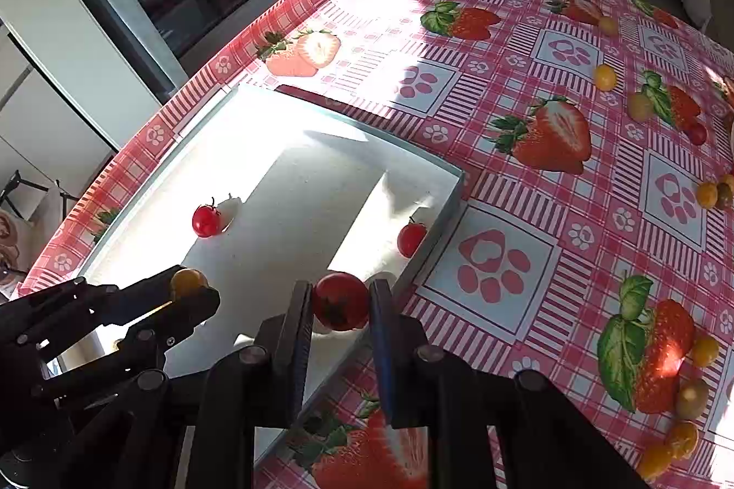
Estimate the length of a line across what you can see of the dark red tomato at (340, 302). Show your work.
True size ≈ 2.1 cm
Endpoints: (340, 272), (340, 330)
Apparent size = 330 - 272 = 58 px
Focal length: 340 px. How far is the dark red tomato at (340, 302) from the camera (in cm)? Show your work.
Distance = focal length × true size / apparent size = 340 × 2.1 / 58 = 12.3 cm
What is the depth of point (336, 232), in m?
0.22
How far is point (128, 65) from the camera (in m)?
1.04
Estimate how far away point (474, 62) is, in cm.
26.9
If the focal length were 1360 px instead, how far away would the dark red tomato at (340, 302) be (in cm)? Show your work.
Distance = focal length × true size / apparent size = 1360 × 2.1 / 58 = 49.2 cm
